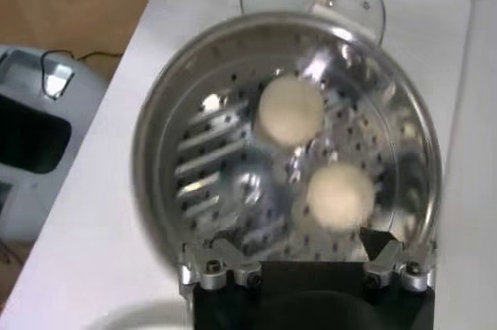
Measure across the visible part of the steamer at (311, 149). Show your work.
Physical size ≈ 29.0 cm
Edges: (133, 155), (437, 145)
Size in pixels = sqrt((437 - 133)^2 + (155 - 145)^2) = 304 px
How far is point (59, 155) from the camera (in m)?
0.868
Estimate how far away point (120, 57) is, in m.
1.218
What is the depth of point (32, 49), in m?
0.941
